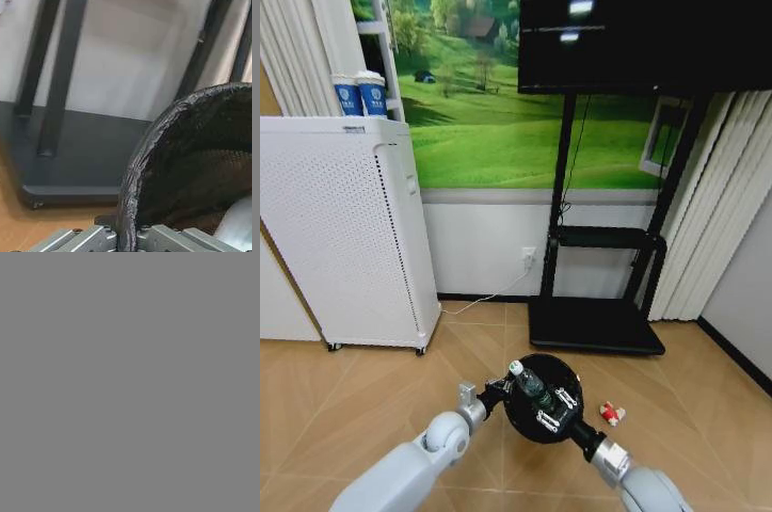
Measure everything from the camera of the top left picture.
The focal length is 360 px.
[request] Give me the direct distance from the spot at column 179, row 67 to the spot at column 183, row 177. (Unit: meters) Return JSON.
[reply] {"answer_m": 1.081}
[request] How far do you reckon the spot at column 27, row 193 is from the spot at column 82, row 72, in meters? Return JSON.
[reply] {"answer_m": 0.554}
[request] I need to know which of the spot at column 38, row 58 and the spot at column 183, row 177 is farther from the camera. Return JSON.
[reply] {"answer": "spot at column 38, row 58"}
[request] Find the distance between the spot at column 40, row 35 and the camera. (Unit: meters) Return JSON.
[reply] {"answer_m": 0.857}
